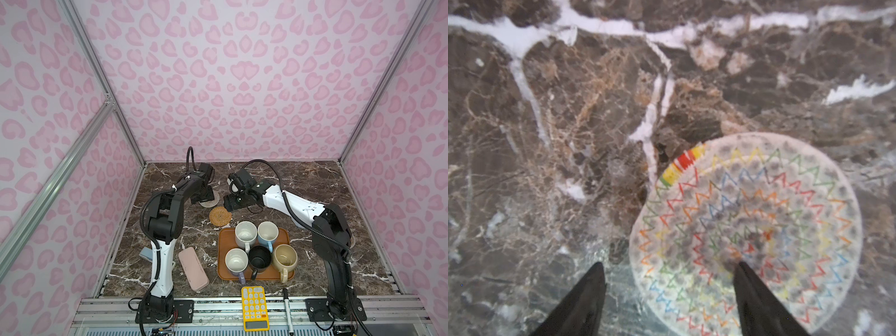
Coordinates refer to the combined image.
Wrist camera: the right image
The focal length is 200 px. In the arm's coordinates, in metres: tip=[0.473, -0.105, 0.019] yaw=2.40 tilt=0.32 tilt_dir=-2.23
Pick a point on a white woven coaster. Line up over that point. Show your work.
White woven coaster: pixel (745, 229)
Where the gripper would land: (666, 271)
Error right in the picture: about 0.036 m
Error up in the picture: about 0.021 m
Picture right, in the arm's axes = (cos(yaw), sin(yaw)) = (cos(2.40), sin(2.40)) = (-0.737, 0.675)
Picture up, in the arm's axes = (-sin(yaw), cos(yaw)) = (-0.675, -0.737)
Move = error right * picture right + error up * picture up = 0.036 * (-0.737, 0.675) + 0.021 * (-0.675, -0.737) = (-0.041, 0.009) m
Goal = tip + move = (0.473, -0.105) + (-0.041, 0.009) = (0.432, -0.096) m
Distance to move = sqrt((-0.041)^2 + 0.009^2) = 0.042 m
Lined up already (within 0.02 m)? 0.042 >= 0.02, so no
